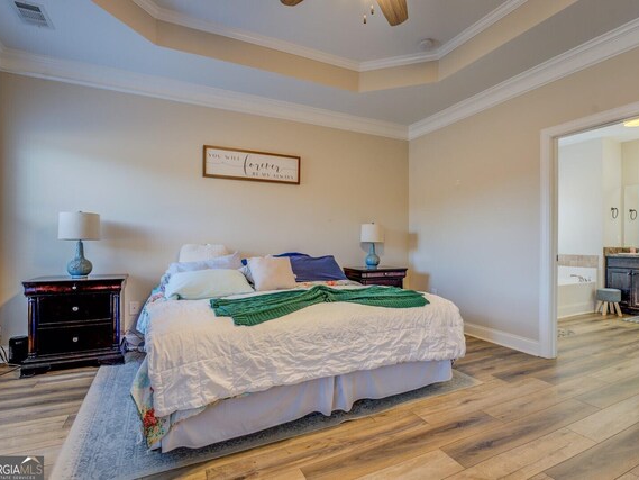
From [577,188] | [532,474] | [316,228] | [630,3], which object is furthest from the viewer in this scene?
[577,188]

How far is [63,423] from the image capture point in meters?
2.08

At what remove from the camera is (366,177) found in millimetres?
4658

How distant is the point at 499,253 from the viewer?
3629 millimetres

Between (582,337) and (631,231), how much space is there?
3.08 metres

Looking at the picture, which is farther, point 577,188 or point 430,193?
point 577,188

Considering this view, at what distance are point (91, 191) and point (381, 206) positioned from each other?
135 inches

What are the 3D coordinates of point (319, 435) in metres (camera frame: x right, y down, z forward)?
(0.00, 1.14, 1.94)

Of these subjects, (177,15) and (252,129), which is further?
(252,129)

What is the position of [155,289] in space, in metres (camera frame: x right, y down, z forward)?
(-1.61, 0.49, 3.34)

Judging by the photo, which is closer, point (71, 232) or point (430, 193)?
point (71, 232)

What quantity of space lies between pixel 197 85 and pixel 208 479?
3.60m

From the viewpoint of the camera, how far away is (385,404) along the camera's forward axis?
7.55 ft

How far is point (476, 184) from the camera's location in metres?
3.89

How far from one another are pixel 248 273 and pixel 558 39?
11.0 ft

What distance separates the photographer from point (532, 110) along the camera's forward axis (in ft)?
10.7

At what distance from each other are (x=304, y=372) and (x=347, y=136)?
134 inches

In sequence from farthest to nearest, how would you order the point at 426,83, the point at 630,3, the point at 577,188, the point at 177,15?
the point at 577,188, the point at 426,83, the point at 177,15, the point at 630,3

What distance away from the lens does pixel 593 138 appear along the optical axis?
18.1 ft

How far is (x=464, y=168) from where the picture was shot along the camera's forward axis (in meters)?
4.05

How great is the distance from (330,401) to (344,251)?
259cm

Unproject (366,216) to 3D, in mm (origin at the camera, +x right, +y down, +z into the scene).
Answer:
(670, -332, 4654)

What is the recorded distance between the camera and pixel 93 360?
2992mm
